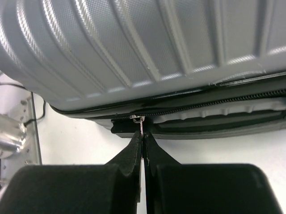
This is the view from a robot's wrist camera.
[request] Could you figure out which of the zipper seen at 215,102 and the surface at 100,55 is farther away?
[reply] Between the zipper seen at 215,102 and the surface at 100,55, the one lying at greater depth is the zipper seen at 215,102.
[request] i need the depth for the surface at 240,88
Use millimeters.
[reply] The surface at 240,88 is at a depth of 130 mm.
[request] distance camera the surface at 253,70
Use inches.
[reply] The surface at 253,70 sits 4.7 in from the camera.
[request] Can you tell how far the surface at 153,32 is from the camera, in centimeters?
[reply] Measured from the camera, the surface at 153,32 is 10.6 cm away.
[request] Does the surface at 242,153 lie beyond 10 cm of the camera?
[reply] yes
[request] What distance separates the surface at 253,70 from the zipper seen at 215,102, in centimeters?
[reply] A straight line from the surface at 253,70 to the zipper seen at 215,102 would be 3.7 cm long.
